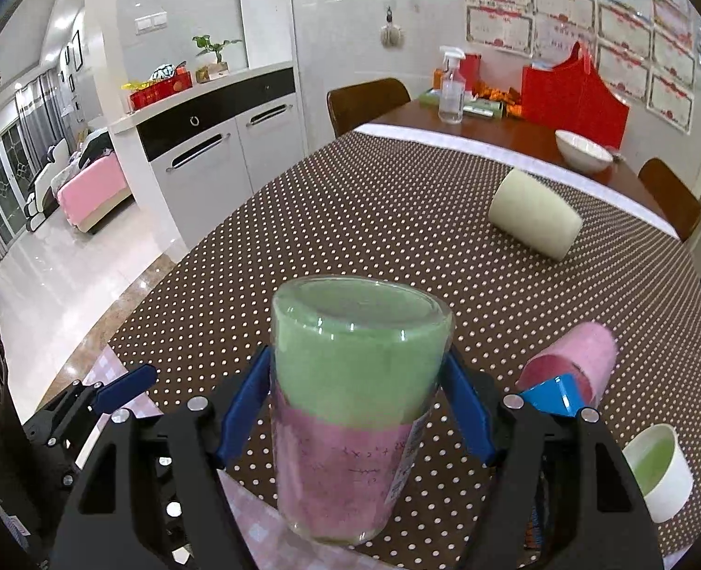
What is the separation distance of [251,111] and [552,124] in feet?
3.984

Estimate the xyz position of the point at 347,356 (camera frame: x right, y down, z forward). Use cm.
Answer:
(-0.1, 2.1, 8.5)

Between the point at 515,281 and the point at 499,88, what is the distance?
3.407ft

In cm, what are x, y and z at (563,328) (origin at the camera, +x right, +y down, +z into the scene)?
(21.1, 4.6, 22.5)

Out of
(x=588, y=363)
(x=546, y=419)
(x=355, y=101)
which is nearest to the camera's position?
(x=546, y=419)

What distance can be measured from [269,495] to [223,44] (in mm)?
1542

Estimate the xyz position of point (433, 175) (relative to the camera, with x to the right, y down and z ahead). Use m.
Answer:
(0.132, -0.173, 0.421)

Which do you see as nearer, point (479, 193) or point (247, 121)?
point (479, 193)

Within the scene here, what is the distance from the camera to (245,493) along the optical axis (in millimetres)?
153

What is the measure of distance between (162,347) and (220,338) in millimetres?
67

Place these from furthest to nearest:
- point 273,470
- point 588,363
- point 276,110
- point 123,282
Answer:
point 123,282, point 276,110, point 273,470, point 588,363

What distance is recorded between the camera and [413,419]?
95mm

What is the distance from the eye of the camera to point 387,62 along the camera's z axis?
964 mm

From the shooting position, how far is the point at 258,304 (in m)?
0.269

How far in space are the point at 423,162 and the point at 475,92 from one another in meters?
0.706

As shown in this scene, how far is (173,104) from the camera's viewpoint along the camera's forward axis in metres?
0.720

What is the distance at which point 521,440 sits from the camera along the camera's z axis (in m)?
0.059

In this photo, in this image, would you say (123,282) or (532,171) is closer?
(532,171)

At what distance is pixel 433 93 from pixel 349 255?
2.836ft

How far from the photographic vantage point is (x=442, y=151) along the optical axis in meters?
0.489

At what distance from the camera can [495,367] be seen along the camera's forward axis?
20.9cm

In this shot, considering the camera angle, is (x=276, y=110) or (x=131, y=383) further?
(x=276, y=110)

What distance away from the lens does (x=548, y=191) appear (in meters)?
0.256
